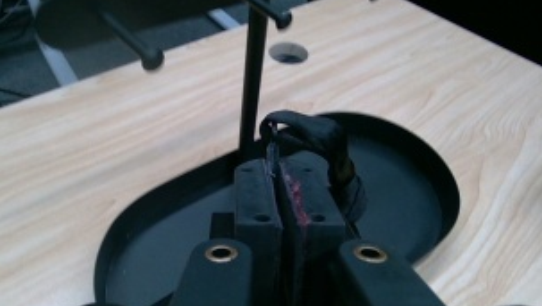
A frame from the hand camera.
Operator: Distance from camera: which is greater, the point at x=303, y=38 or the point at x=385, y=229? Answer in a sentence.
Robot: The more distant is the point at x=303, y=38.
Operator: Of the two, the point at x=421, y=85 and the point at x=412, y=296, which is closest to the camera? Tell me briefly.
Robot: Looks like the point at x=412, y=296.
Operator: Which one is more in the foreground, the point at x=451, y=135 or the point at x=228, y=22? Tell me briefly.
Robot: The point at x=451, y=135, I think.
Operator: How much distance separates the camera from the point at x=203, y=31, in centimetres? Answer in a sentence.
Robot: The point at x=203, y=31 sits about 171.2 centimetres away.
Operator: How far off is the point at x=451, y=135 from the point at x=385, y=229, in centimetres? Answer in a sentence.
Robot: My estimate is 15.4 centimetres.
